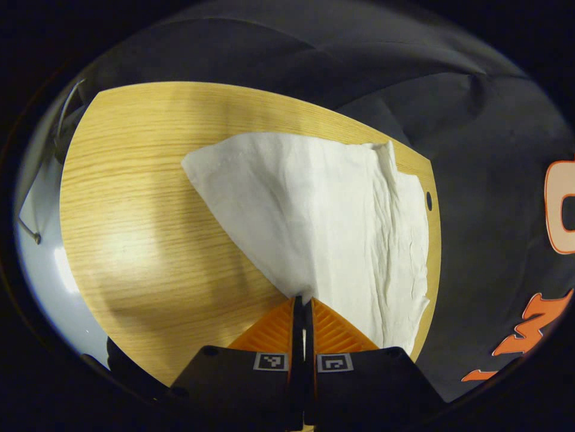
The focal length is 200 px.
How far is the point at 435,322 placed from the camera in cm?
43.5

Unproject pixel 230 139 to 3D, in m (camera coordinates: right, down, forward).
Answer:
(-0.045, -0.067, 0.134)

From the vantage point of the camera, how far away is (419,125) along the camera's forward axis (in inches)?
16.83

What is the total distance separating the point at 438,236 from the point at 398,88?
1.692ft

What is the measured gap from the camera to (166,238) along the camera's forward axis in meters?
0.11

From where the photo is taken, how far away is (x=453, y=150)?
41.0 centimetres

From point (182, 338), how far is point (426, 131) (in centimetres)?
73.4

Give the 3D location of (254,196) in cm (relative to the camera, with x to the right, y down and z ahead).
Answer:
(-2.5, -1.7, 14.2)

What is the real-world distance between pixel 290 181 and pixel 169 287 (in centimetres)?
13.2

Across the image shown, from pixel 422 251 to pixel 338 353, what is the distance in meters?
0.38

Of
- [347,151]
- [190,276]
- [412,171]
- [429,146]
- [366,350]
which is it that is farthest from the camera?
[429,146]

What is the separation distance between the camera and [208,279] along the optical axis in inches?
4.91

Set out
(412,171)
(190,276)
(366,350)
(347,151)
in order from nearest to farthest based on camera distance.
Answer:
(366,350) → (190,276) → (347,151) → (412,171)

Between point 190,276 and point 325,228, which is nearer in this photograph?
point 190,276

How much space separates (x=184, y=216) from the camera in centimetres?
12.0

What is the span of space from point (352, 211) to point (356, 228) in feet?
0.07

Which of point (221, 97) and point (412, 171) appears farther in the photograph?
point (412, 171)

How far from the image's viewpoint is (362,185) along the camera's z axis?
0.706 feet

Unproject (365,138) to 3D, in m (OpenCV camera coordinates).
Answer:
(0.111, -0.130, 0.244)

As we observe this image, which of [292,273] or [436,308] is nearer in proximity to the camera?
[292,273]

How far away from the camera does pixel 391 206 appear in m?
0.24

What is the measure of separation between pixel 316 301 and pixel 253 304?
0.170 feet

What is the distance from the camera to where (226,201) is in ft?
0.44
